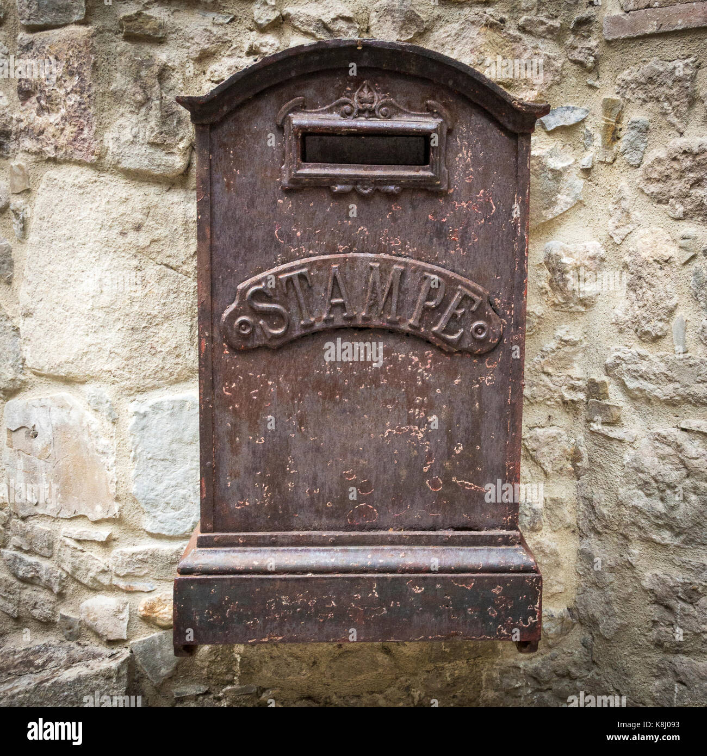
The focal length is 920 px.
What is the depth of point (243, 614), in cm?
97.3
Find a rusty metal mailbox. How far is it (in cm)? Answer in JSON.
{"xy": [360, 353], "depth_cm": 97.1}
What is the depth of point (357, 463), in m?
0.984
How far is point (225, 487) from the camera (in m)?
0.979
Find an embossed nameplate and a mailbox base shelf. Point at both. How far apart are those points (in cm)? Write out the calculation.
Embossed nameplate: at (361, 303), depth ≈ 95.6 cm
Mailbox base shelf: at (355, 595), depth ≈ 97.6 cm
Offset across the image ≈ 30.7 cm
Depth offset = 97.6 - 95.6 = 2.0 cm
Straight-line distance = √(offset across the image² + depth offset²) = √(30.7² + 2.0²) = 30.8 cm
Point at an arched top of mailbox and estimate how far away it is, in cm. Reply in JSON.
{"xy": [364, 57], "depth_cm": 93.0}
